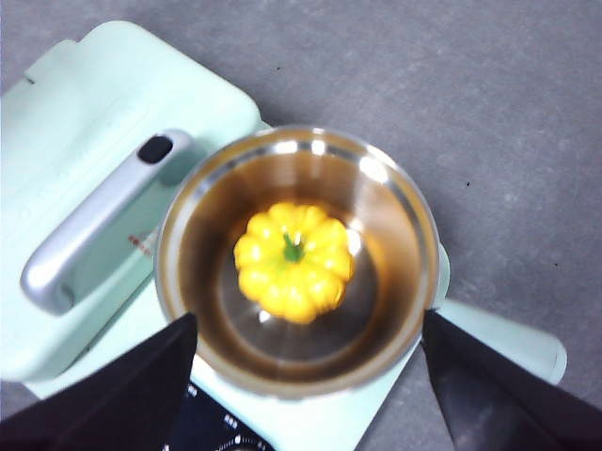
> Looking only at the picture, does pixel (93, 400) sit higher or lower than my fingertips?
lower
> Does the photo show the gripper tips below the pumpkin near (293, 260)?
yes
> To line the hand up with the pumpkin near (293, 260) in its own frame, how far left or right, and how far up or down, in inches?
0.4 left / 1.8 down
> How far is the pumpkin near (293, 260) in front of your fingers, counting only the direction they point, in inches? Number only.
5.3
